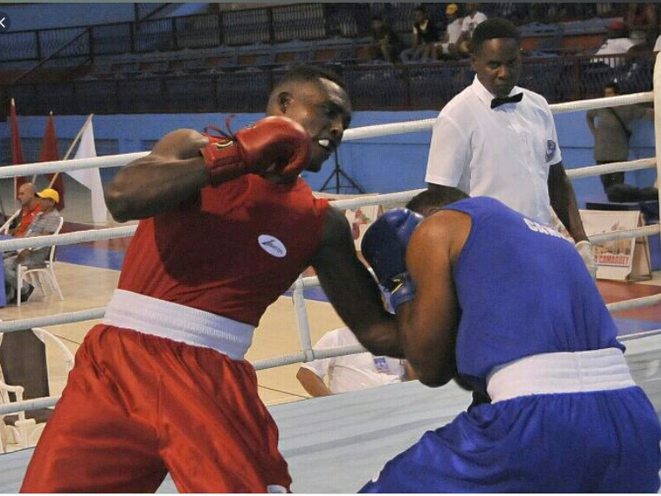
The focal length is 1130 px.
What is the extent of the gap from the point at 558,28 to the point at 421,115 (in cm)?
204

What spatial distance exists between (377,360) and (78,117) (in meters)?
16.9

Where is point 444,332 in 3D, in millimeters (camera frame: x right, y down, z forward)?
(215, 159, 2122)

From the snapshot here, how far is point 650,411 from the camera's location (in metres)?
2.09

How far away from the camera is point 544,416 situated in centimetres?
201

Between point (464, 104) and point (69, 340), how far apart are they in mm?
5654

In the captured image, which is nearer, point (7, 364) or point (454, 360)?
point (454, 360)

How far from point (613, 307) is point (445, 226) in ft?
8.01

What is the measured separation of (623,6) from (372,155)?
3.61 m

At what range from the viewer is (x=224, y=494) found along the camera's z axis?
2.00 meters

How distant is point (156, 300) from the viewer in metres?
2.20

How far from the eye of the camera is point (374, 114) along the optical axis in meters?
14.3

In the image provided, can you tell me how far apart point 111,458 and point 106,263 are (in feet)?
34.1

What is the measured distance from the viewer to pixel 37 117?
22.1 metres

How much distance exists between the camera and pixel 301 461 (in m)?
3.26

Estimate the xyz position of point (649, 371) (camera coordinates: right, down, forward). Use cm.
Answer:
(115, 44, 406)

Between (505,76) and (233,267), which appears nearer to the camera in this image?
(233,267)

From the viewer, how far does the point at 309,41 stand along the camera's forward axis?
59.6 ft

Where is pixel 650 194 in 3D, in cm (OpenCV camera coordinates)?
(269, -45, 948)

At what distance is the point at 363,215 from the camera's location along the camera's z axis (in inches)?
398

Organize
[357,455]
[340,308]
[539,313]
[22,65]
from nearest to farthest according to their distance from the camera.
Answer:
1. [539,313]
2. [340,308]
3. [357,455]
4. [22,65]

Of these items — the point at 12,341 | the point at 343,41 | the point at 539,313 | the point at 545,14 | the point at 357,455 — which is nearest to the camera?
the point at 539,313

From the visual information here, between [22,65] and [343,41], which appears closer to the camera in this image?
[343,41]
